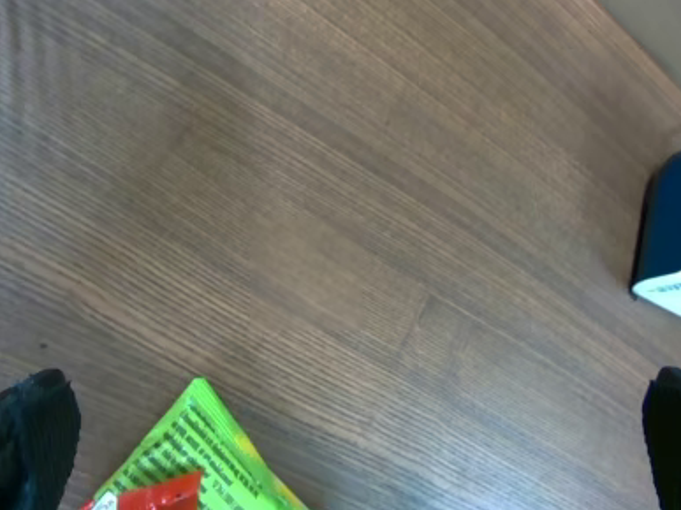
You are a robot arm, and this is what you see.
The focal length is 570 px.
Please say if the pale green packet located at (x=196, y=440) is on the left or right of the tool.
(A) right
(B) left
B
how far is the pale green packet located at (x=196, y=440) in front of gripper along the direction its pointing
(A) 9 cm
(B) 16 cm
A
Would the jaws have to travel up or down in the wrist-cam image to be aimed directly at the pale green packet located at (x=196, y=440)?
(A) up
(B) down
B
